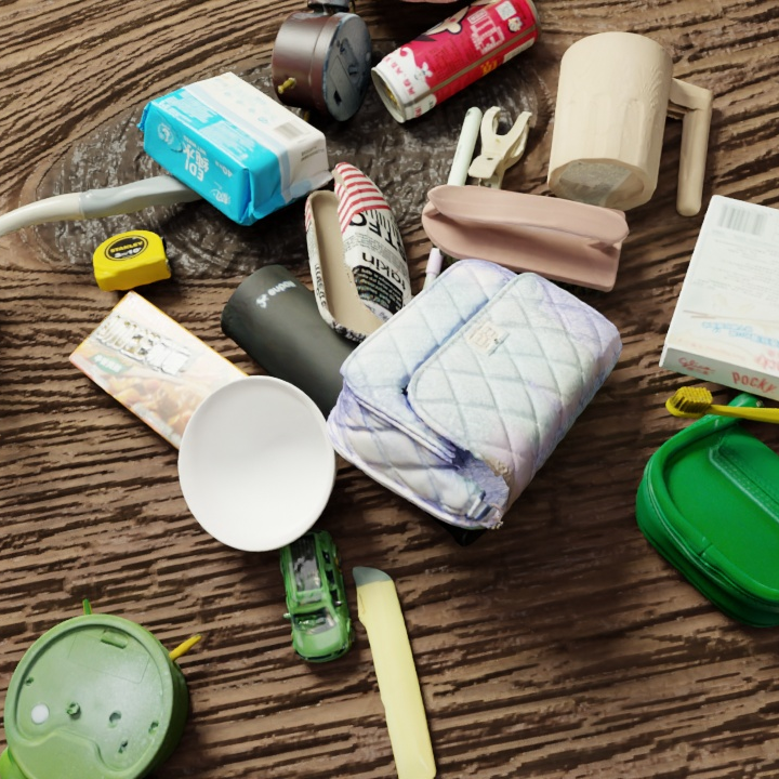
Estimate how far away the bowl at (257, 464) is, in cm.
69.6
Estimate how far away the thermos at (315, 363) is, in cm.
71.4
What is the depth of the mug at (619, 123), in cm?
74.4
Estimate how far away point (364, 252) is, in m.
0.70
